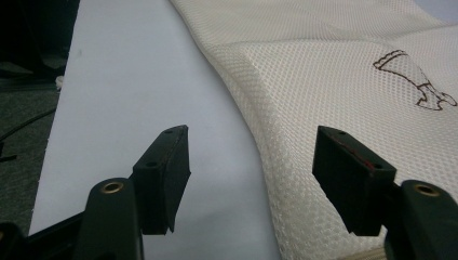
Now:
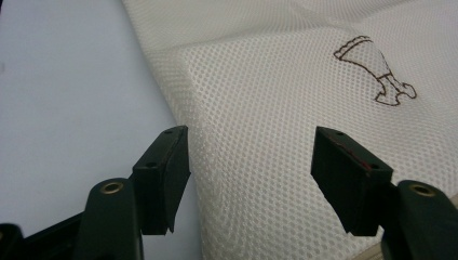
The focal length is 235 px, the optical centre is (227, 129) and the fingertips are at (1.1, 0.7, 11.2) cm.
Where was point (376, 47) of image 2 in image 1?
[413, 61]
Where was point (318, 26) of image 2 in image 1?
[357, 39]
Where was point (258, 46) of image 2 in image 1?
[308, 49]
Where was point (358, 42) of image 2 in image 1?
[396, 55]
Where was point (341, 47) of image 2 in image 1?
[380, 58]
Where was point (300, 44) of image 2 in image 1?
[344, 52]
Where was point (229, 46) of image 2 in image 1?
[283, 46]
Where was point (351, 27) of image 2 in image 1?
[388, 43]
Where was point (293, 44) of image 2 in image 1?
[337, 52]
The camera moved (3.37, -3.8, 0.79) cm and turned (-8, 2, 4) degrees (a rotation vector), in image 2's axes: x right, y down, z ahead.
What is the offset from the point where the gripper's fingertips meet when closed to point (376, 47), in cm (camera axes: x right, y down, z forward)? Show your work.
Same point in image 1: (413, 61)
Lens distortion: small
Corrected for the turn = (413, 61) rotated by (8, -2, -4) degrees = (403, 13)
Parallax in y = 13 - 47 = -34 px
Pixels from centre = 13 - 129 = -116 px
Depth = (focal length * move down - pixels from centre * move ahead) / parallax = (235 * (-3.8) - (-116) * 0.79) / (-34) = (-893 - (-91.64)) / (-34) = -801.36 / (-34) = 23.6 cm
Right of the camera: about 15.1 cm
Down from the camera: about -8.4 cm
From the fingertips = (right, down, depth) - fingertips = (15.1, -8.4, 23.6) - (1.1, 0.7, 11.2) = (14.0, -9.1, 12.4) cm
Would the fingertips close on that exact spot? no
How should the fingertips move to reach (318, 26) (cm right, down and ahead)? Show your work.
Same point in image 1: (357, 39)
Lens distortion: small
Corrected for the turn = (357, 39) rotated by (8, -2, -4) degrees = (347, -8)
Parallax in y = -8 - 26 = -34 px
Pixels from centre = -8 - 129 = -137 px
Depth = (focal length * move down - pixels from centre * move ahead) / parallax = (235 * (-3.8) - (-137) * 0.79) / (-34) = (-893 - (-108.23)) / (-34) = -784.77 / (-34) = 23.1 cm
Right of the camera = (x - centre x) * depth / focal length = (318 - 227) * 23.1 / 235 = 8.9 cm
Down from the camera = (y - centre y) * depth / focal length = (26 - 129) * 23.1 / 235 = -10.1 cm
From the fingertips = (right, down, depth) - fingertips = (8.9, -10.1, 23.1) - (1.1, 0.7, 11.2) = (7.8, -10.8, 11.9) cm
Would the fingertips close on that exact spot? no
